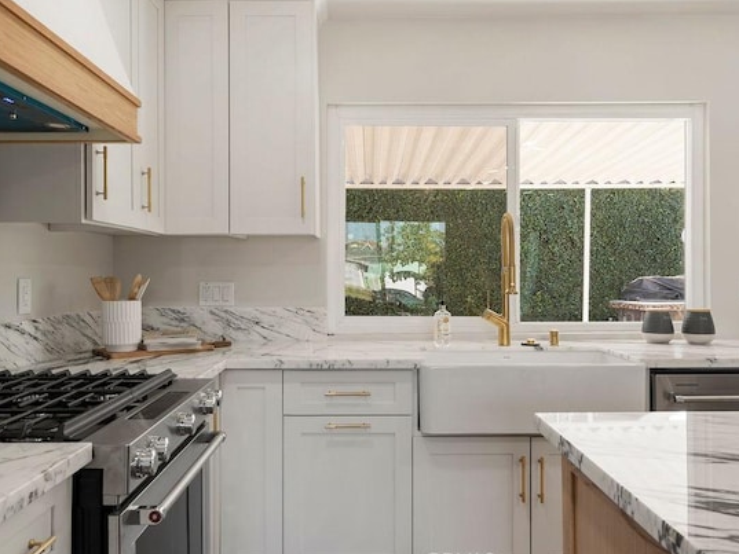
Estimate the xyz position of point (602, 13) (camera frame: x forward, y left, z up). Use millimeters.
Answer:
(3009, -1087, 1234)

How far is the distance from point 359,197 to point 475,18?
1.00 m

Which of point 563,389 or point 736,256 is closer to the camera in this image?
point 563,389

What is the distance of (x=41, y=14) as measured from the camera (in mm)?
1298

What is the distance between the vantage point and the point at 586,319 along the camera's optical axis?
3.12 metres

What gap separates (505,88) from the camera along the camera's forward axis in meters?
3.04

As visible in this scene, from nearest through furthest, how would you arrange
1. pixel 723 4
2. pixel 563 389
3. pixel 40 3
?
pixel 40 3
pixel 563 389
pixel 723 4

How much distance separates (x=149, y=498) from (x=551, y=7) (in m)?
2.66

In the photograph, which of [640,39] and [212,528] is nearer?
[212,528]

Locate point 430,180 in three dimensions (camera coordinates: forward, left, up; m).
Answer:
(3.10, -0.29, 0.46)

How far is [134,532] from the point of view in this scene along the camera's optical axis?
4.09ft

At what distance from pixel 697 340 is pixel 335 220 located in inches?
66.4

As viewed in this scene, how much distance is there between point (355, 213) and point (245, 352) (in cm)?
91

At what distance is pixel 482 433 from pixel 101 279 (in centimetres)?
155

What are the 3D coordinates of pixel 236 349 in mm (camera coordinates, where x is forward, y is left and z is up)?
(2716, 557, -305)

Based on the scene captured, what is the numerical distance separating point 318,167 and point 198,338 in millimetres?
915

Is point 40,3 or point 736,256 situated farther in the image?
point 736,256

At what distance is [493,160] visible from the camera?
10.3 feet

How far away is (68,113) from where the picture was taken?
152 cm

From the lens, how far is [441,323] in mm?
2931

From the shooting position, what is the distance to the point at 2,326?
81.9 inches

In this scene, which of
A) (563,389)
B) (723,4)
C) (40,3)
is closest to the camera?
(40,3)

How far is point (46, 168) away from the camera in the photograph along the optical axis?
202cm
